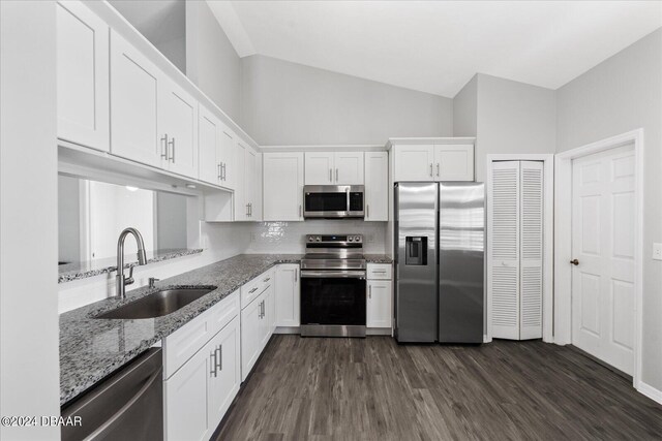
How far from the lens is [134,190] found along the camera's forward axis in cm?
208

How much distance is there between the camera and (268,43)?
142 inches

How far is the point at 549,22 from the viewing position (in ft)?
7.66

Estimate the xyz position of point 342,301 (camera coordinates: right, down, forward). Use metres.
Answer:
(0.14, 0.94, 3.32)

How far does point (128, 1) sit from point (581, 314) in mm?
5385

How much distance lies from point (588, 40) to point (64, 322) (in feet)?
13.5

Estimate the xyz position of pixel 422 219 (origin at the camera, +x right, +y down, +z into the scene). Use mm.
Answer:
(1017, -11, 3156)

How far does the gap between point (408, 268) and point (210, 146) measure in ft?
7.67

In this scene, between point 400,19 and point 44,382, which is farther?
point 400,19

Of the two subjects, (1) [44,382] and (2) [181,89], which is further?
(2) [181,89]

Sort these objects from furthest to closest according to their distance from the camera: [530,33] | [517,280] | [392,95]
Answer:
[392,95] > [517,280] > [530,33]

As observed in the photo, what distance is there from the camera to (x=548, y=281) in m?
3.20

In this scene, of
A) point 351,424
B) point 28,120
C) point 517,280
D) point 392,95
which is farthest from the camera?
point 392,95

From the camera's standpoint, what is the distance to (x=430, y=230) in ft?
10.3

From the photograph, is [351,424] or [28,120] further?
[351,424]

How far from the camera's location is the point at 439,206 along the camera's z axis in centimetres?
315

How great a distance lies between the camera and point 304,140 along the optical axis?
4.00 m

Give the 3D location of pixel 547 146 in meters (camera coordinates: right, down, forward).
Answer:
(2.44, -0.84, 3.20)

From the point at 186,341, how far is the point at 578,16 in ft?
11.6

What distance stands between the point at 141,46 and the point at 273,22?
6.72 ft

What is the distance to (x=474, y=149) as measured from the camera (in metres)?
3.30

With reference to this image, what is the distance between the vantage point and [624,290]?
2553mm

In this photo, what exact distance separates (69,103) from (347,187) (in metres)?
2.75
